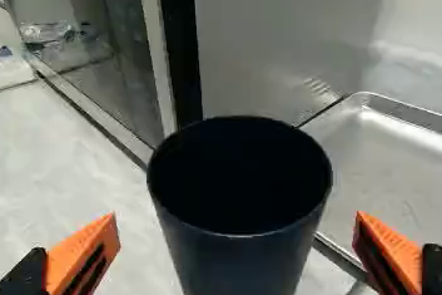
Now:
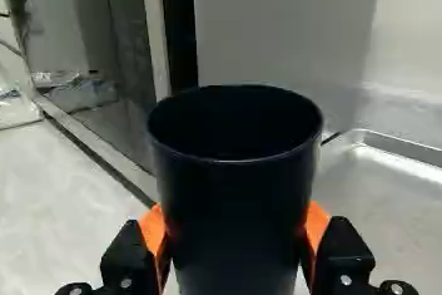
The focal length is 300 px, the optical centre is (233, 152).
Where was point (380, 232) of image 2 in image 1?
[379, 203]
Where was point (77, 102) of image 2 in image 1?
[69, 61]
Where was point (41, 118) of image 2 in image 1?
[35, 78]
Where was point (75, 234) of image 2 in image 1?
[81, 203]
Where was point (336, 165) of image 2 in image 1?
[339, 128]
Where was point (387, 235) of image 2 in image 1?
[386, 206]
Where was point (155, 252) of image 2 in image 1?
moved
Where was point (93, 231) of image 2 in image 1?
[98, 201]
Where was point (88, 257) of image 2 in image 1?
hidden
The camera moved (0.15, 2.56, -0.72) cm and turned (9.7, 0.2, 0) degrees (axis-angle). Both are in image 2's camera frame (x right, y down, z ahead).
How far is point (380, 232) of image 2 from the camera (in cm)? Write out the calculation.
Match in image 1: (379, 203)
Lens distortion: small
Corrected for the turn = (379, 203) rotated by (-9.7, -0.2, 0) degrees = (384, 257)
Shift in y = 257 - 232 = 25 px
Pixels from centre = 257 - 152 = 105 px
Depth = (focal length * move down - pixels from centre * move ahead) / shift = (300 * 2.56 - 105 * (-0.72)) / 25 = (768 - (-75.6)) / 25 = 843.6 / 25 = 33.7 cm
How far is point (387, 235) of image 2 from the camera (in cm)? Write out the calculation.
Match in image 1: (386, 206)
Lens distortion: small
Corrected for the turn = (386, 206) rotated by (-9.7, -0.2, 0) degrees = (392, 260)
Shift in y = 260 - 235 = 25 px
Pixels from centre = 260 - 152 = 108 px
Depth = (focal length * move down - pixels from centre * move ahead) / shift = (300 * 2.56 - 108 * (-0.72)) / 25 = (768 - (-77.76)) / 25 = 845.76 / 25 = 33.8 cm
